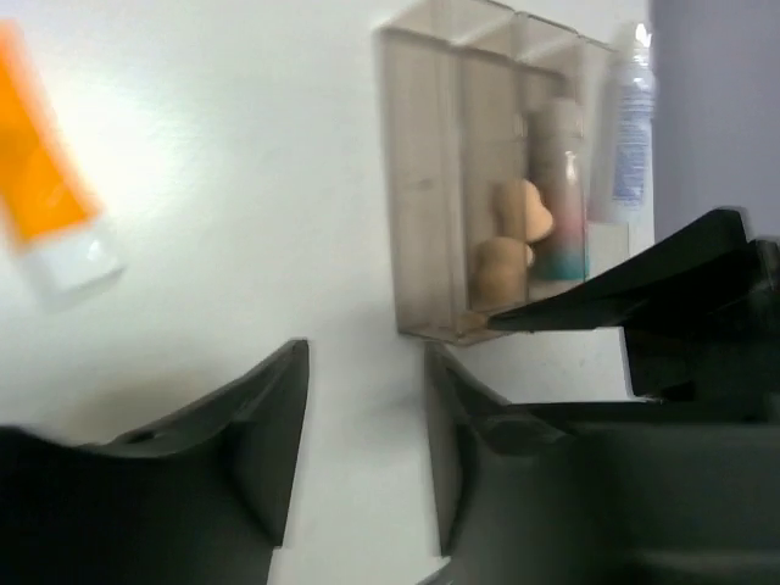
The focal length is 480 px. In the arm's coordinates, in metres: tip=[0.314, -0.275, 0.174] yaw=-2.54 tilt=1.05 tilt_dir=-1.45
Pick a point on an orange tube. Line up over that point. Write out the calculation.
Orange tube: pixel (53, 213)
Spot straight below the gripper: (199, 324)
Error right in the picture ≈ -0.072 m
Error up in the picture ≈ 0.053 m
Picture right, in the arm's axes = (cos(yaw), sin(yaw)) = (cos(-2.54), sin(-2.54)) = (-0.824, -0.566)
Picture up, in the arm's axes = (-sin(yaw), cos(yaw)) = (0.566, -0.824)
Move = error right * picture right + error up * picture up = -0.072 * (-0.824, -0.566) + 0.053 * (0.566, -0.824) = (0.089, -0.003) m
New position = tip + move = (0.314, -0.275) + (0.089, -0.003) = (0.403, -0.278) m
Length of the move = sqrt(0.089^2 + (-0.003)^2) = 0.089 m
Lined up to begin with (within 0.02 m)? 0.089 >= 0.02, so no
